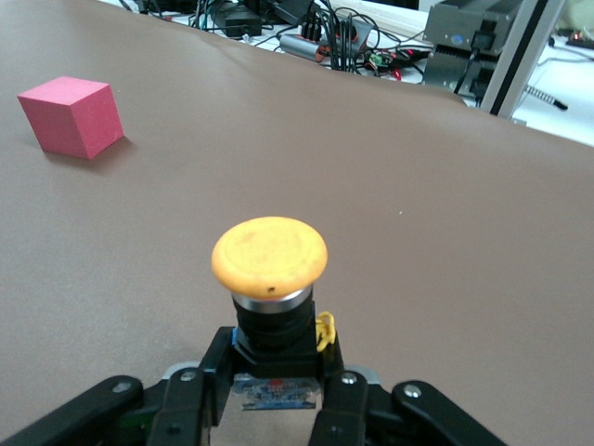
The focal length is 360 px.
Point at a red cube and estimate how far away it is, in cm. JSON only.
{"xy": [71, 111], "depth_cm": 33.5}
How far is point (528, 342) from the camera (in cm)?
23.9
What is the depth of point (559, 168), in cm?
41.5
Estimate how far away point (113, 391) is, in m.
0.11
